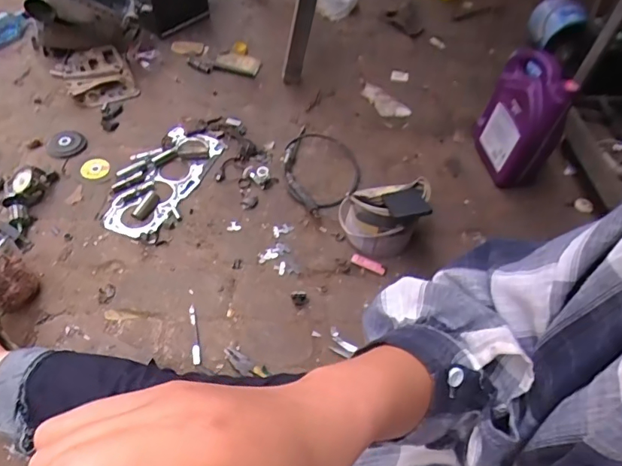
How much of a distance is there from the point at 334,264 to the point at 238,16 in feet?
2.298

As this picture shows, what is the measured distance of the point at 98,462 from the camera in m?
0.147

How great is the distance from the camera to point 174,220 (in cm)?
98.0

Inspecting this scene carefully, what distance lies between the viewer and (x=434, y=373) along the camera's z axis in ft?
0.896

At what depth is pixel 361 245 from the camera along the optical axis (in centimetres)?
95.3

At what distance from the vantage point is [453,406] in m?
0.284

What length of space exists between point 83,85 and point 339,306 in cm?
79.3

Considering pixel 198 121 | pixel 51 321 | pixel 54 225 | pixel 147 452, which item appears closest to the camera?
pixel 147 452

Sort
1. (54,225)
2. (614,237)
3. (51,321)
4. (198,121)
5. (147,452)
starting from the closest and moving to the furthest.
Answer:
(147,452) → (614,237) → (51,321) → (54,225) → (198,121)

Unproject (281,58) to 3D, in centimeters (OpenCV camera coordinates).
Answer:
(-7.1, -42.7, 113.4)

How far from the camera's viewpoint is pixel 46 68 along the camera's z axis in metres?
1.149

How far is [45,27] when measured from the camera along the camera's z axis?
1074mm

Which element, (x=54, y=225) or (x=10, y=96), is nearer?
(x=54, y=225)

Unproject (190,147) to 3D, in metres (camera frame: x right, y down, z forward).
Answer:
(-0.271, -0.192, 1.046)

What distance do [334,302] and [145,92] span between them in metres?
0.691

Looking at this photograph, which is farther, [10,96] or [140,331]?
[10,96]

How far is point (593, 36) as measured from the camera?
5.531ft

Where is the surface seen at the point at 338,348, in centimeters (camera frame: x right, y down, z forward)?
(5.2, 21.7, 87.5)

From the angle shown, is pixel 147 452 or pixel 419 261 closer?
pixel 147 452

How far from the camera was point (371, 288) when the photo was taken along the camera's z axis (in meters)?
0.944

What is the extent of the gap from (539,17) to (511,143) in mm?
763

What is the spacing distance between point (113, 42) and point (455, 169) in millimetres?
897

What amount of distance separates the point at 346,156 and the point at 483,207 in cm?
37.0
